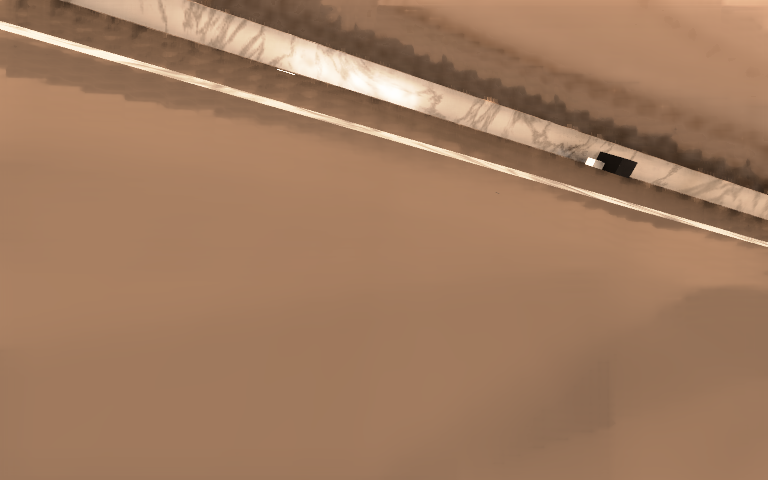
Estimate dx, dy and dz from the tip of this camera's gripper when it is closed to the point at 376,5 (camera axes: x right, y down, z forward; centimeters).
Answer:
(0.2, -17.7, 13.5)

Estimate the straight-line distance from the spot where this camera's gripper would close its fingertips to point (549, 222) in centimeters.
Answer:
6.7

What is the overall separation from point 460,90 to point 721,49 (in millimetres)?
787

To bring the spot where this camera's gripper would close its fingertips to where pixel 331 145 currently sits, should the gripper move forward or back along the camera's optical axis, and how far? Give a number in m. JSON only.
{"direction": "back", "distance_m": 0.022}

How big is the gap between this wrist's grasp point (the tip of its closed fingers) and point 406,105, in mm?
848

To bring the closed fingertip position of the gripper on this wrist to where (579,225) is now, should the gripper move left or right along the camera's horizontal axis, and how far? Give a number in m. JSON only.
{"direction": "right", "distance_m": 0.072}

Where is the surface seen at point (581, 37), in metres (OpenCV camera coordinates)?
(0.113, -0.116, 0.195)

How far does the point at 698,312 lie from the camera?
6.6 centimetres

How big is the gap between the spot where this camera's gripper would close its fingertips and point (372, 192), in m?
0.059

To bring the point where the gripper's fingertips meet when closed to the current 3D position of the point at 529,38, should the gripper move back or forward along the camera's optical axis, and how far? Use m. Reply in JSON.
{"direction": "forward", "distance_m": 0.093}

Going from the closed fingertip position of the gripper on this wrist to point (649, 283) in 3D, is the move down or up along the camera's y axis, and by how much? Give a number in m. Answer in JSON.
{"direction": "down", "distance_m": 0.020}

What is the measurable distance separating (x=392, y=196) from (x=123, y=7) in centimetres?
100.9

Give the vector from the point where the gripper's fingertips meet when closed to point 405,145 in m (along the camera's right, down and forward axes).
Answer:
(0.019, -0.038, 0.036)

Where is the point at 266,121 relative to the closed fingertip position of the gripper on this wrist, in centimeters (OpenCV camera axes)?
(-3.4, -3.2, -1.6)

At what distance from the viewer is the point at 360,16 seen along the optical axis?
0.334 meters

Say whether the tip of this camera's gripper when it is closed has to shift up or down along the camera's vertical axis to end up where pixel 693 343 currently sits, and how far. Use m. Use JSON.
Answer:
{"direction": "down", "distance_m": 0.026}

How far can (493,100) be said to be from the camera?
86.3 cm

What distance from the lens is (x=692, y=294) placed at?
0.076m

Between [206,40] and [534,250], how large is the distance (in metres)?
0.962

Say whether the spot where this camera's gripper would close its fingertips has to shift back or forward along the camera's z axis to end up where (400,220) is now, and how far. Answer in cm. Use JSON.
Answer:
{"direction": "back", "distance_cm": 7.1}
